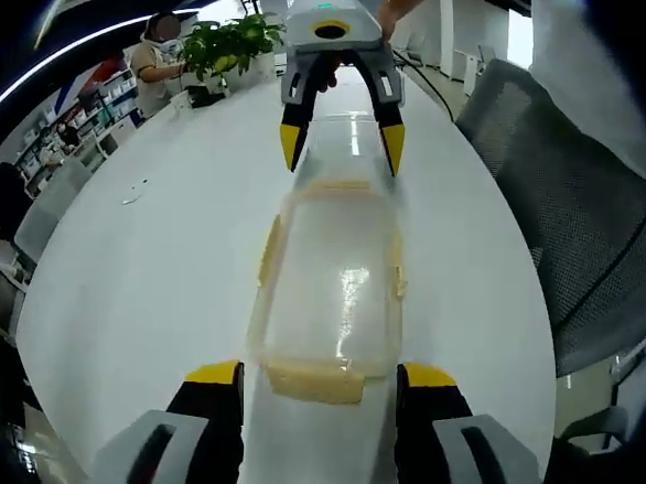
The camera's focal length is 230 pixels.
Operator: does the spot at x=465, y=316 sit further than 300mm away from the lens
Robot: No
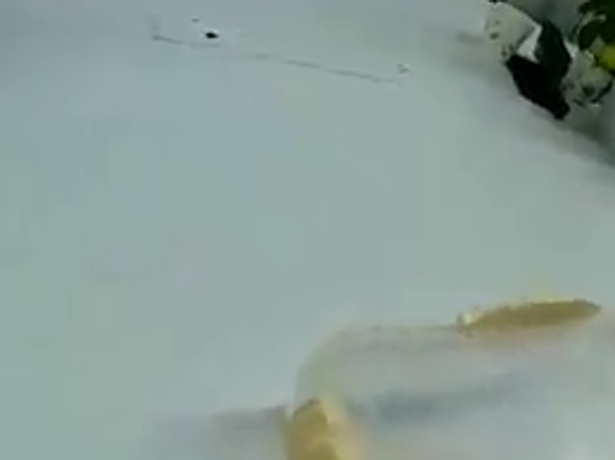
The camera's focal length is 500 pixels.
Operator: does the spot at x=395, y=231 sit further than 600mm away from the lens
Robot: No
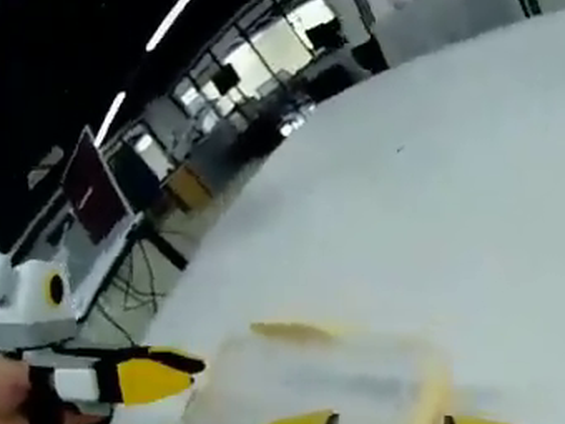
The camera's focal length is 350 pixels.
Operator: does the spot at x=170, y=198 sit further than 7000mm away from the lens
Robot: No
